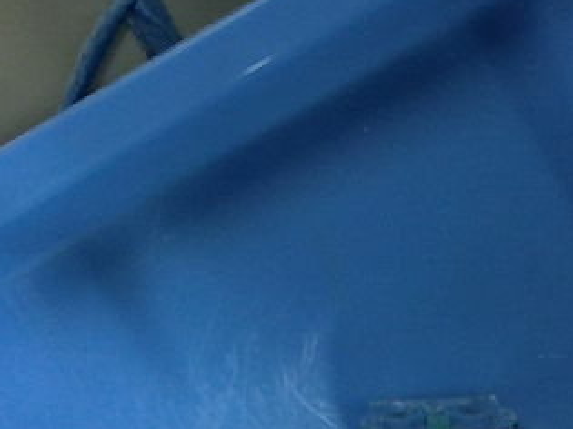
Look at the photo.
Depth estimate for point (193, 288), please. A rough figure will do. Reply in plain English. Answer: It's about 21 cm away.
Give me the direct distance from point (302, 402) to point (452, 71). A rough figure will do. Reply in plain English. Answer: That's roughly 9 cm.
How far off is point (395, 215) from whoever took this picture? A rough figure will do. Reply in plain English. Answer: Point (395, 215) sits about 20 cm away.
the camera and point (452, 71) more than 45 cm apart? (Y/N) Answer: N
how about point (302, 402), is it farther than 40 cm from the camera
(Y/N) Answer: N
